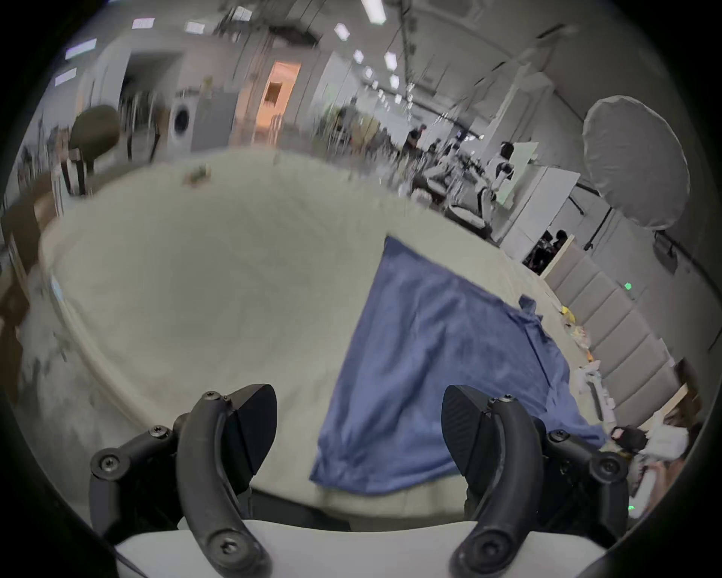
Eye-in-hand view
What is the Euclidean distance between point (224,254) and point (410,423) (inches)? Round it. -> About 14 inches
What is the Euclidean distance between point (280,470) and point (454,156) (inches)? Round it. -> About 168 inches
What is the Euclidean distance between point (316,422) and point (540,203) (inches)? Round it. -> About 146 inches
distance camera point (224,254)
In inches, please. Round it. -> About 11 inches
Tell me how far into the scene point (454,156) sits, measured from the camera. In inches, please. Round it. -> About 122 inches
